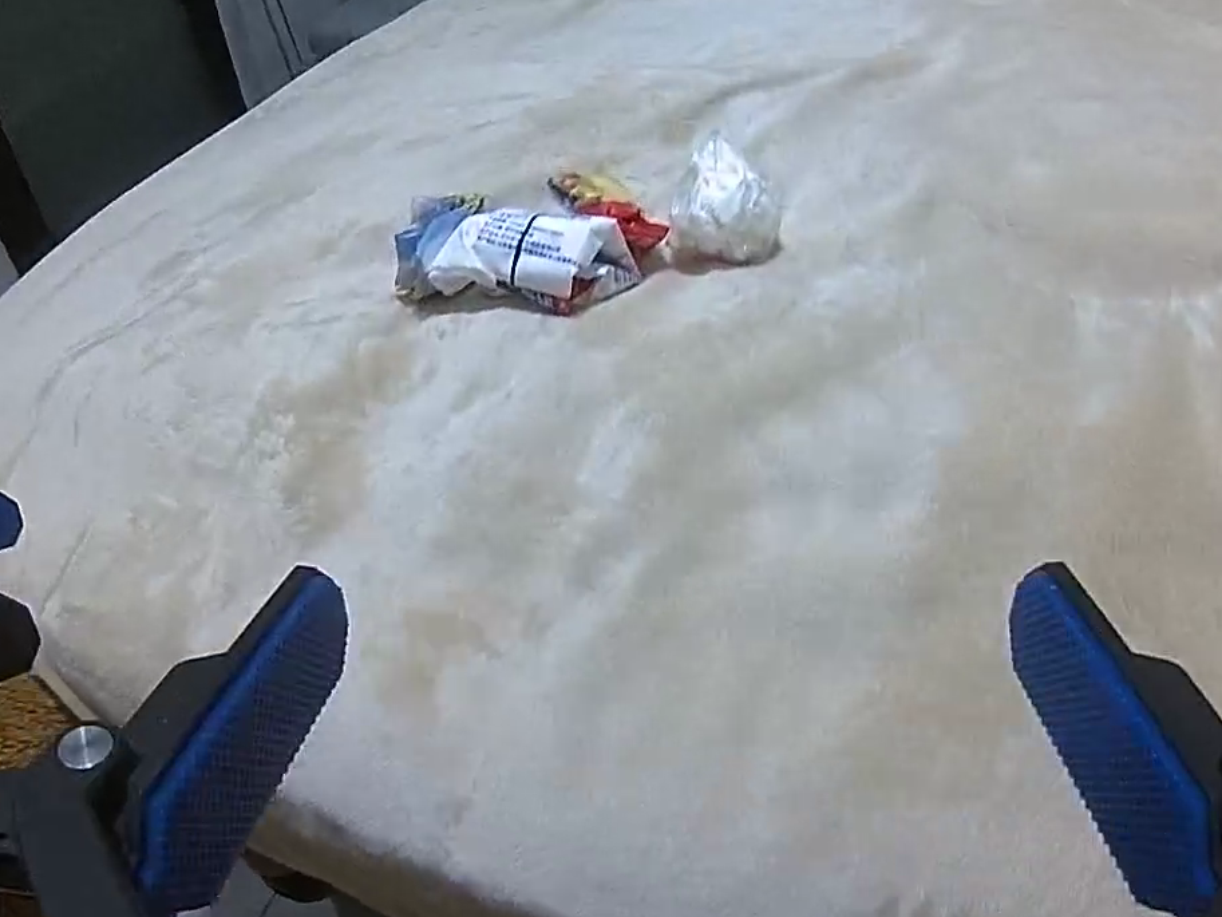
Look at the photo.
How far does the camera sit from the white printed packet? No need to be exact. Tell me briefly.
34 centimeters, roughly.

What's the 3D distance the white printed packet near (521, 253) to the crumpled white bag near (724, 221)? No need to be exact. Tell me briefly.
The distance is about 9 centimeters.

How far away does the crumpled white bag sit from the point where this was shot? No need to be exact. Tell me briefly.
The depth is 35 centimeters.

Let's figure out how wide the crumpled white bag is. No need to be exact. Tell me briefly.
Best guess: 4 centimeters.

